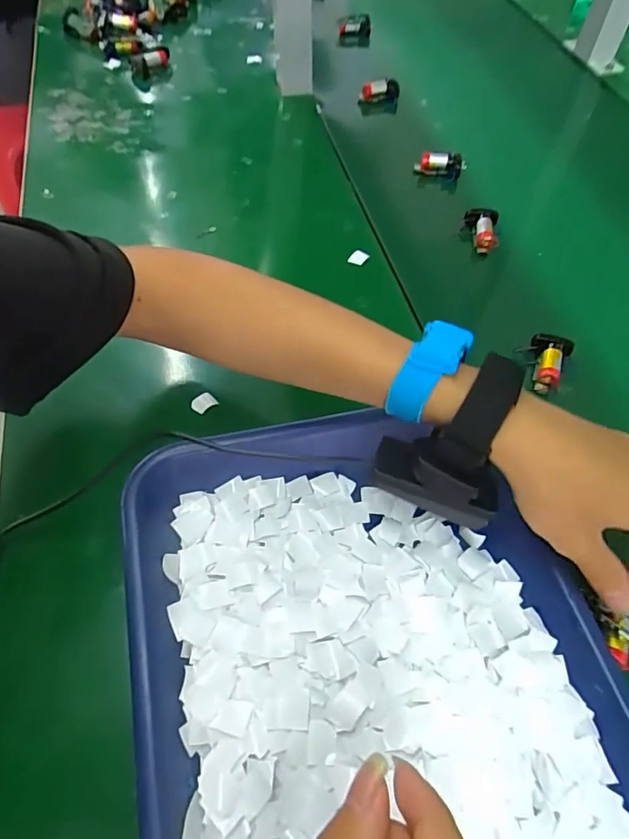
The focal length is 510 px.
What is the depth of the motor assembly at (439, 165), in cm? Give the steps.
Edges: (418, 161), (465, 169)
Actual span ≈ 5.4 cm
Span in the image = sqrt((465 - 418)^2 + (169 - 161)^2) = 48 px
Depth = focal length * actual span / span in the image = 510 * 5.4 / 48 = 57.4 cm
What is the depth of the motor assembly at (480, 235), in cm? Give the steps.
Edges: (480, 208), (480, 256)
Actual span ≈ 4.9 cm
Span in the image = 256 - 208 = 48 px
Depth = focal length * actual span / span in the image = 510 * 4.9 / 48 = 52.1 cm
